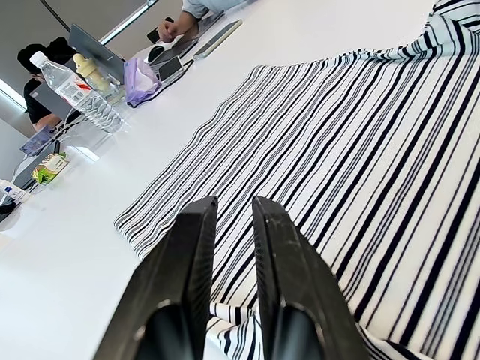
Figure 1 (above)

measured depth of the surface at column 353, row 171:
16.9 centimetres.
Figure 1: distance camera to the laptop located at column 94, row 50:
72.1 centimetres.
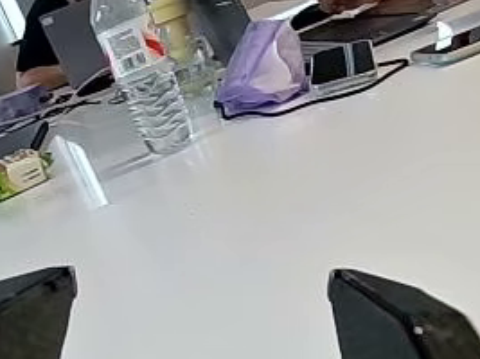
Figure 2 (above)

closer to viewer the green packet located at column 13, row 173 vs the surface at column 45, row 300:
The surface at column 45, row 300.
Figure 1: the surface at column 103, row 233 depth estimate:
29.9 centimetres.
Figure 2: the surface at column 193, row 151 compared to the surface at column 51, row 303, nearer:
The surface at column 51, row 303.
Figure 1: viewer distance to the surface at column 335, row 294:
5.5 centimetres.
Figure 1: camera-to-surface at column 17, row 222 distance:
54.5 centimetres.
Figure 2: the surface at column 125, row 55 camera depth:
62.2 centimetres.
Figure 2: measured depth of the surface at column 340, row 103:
62.6 centimetres.
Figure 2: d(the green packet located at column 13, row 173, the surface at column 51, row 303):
68.6 centimetres.
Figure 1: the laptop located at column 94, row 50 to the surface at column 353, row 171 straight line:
89.8 centimetres.
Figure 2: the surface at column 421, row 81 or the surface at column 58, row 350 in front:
The surface at column 58, row 350.
